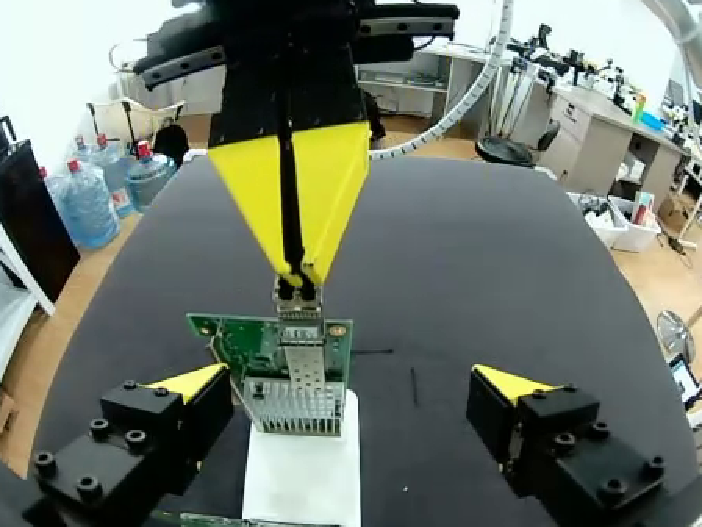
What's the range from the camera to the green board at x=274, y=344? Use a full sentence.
From the lens, the green board at x=274, y=344 is about 12.9 centimeters away.
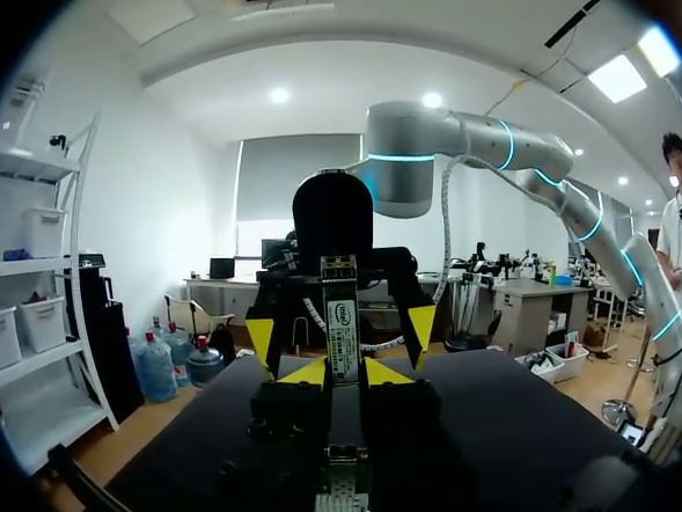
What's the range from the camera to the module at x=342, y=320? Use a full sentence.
From the lens, the module at x=342, y=320 is about 9.9 centimeters away.
